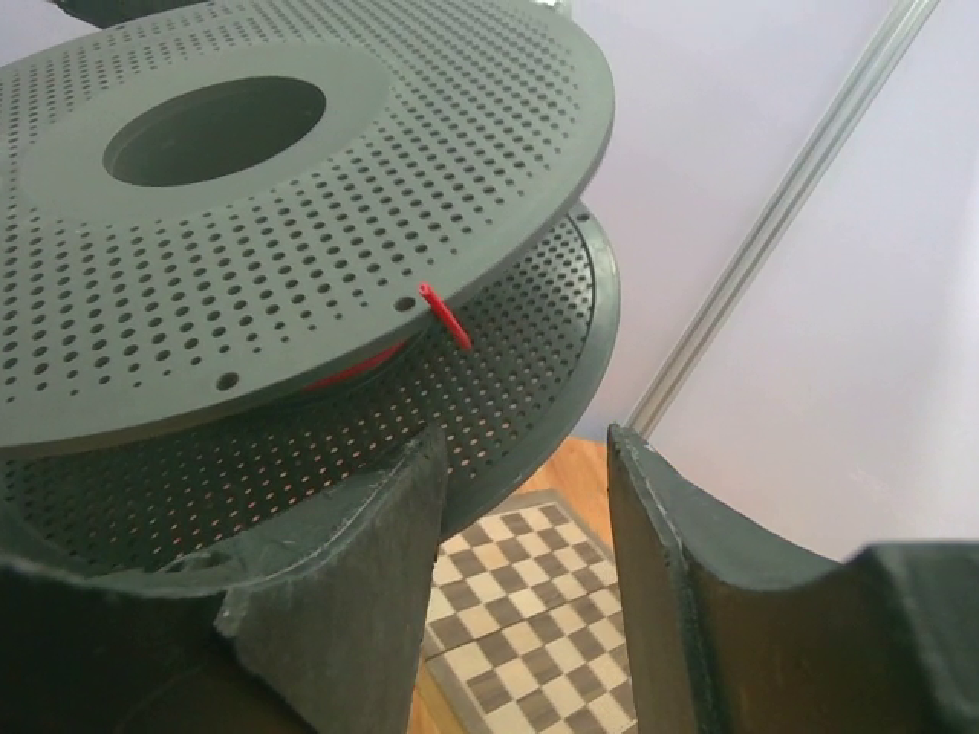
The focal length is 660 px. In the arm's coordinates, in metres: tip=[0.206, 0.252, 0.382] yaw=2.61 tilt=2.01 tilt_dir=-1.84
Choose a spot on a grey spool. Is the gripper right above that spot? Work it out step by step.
Grey spool: at (112, 508)
Going straight down, the gripper lands at: (510, 471)
Error right in the image ≈ -0.077 m
Error up in the image ≈ -0.005 m
Image right, in the arm's axes = (cos(yaw), sin(yaw)) = (cos(2.61), sin(2.61)) = (-0.862, 0.507)
Image up, in the arm's axes = (-sin(yaw), cos(yaw)) = (-0.507, -0.862)
Move = error right × image right + error up × image up = -0.077 × (-0.862, 0.507) + (-0.005) × (-0.507, -0.862) = (0.069, -0.035) m
Target = tip + move = (0.206, 0.252) + (0.069, -0.035) = (0.275, 0.217) m
Distance to move = √(0.069² + (-0.035)²) = 0.077 m
Lined up (within 0.02 m)? 0.077 ≥ 0.02, so no
